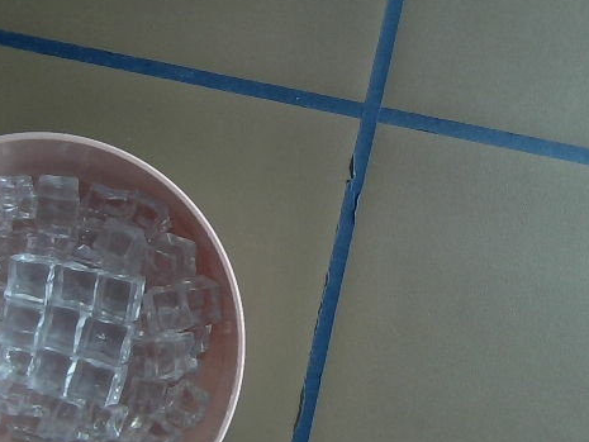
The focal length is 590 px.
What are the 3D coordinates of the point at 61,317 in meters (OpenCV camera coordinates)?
(-0.127, 0.053, 0.311)

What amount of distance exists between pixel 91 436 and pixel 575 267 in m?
0.307

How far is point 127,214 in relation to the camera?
323 millimetres

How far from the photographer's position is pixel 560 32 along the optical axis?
1.261ft

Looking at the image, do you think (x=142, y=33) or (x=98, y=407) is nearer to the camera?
(x=98, y=407)

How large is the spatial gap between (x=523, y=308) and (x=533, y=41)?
0.552ft

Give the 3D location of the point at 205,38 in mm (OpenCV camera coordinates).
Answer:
(-57, -117, 379)

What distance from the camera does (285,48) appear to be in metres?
0.380

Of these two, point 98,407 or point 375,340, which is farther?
point 375,340

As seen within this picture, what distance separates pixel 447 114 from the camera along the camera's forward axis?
1.245 feet

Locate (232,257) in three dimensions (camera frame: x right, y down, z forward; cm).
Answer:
(-4.0, 2.3, 37.1)

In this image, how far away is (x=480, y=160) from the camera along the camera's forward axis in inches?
14.88

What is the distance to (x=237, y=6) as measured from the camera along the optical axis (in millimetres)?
381

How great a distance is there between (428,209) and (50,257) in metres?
0.229

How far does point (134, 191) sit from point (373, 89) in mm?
164

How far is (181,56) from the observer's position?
378 millimetres

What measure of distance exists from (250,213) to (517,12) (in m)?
0.211

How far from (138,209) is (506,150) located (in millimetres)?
229

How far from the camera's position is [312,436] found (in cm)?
36.4

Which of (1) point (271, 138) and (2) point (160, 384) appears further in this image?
(1) point (271, 138)

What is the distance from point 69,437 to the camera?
12.34 inches
